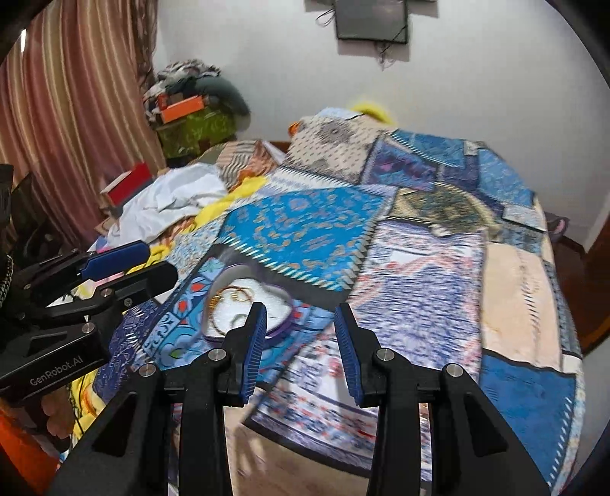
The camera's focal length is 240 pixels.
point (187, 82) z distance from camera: 1.115 meters
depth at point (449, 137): 1.075 meters
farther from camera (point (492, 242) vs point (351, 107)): Point (351, 107)
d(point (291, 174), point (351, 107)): 1.001 meters
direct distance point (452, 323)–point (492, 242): 0.188 meters
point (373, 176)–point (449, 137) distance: 1.013 meters
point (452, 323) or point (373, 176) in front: Point (452, 323)
